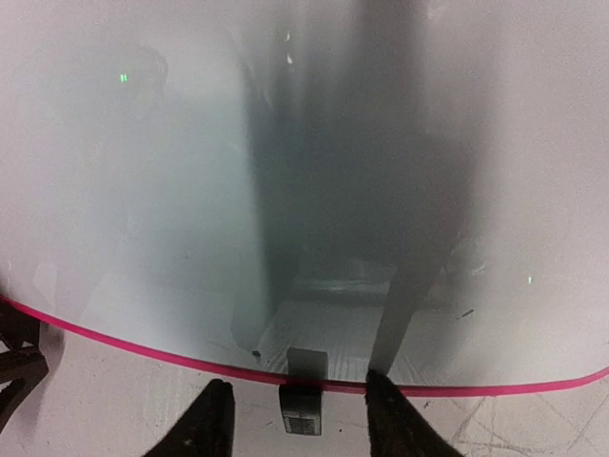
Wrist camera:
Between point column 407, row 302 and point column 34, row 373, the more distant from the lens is point column 34, row 373.
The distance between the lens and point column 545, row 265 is 0.066 m.
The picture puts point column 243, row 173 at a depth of 0.065 m.
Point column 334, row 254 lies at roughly 0.074 m from the camera.
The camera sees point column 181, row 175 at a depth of 0.067 m.
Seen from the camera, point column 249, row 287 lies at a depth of 0.084 m.
